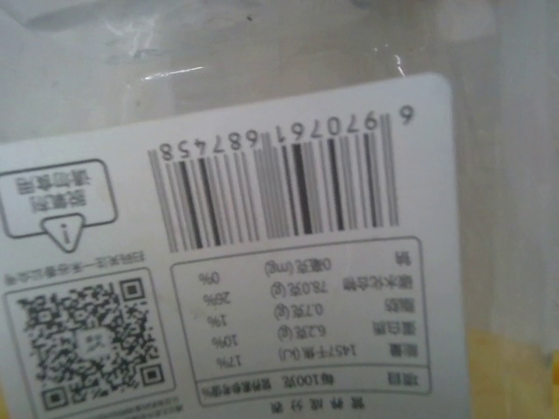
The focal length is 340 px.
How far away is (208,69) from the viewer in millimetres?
96

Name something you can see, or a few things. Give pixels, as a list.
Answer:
- white-labelled bottle [279, 262]

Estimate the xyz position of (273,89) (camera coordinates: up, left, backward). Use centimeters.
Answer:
(3.4, 0.0, -9.6)

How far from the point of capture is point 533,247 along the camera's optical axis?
0.096 metres

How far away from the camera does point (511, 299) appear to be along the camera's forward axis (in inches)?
3.89

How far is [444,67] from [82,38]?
0.334 ft

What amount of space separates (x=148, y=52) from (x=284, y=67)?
0.039 metres

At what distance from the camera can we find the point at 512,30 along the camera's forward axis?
0.089 meters

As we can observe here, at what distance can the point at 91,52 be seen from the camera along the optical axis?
98 millimetres

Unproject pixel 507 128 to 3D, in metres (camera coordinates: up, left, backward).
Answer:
(0.022, -0.063, -0.092)

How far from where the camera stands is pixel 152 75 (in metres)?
0.098

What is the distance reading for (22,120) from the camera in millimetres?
103

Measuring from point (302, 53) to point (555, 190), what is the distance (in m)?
0.079

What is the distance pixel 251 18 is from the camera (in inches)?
3.69
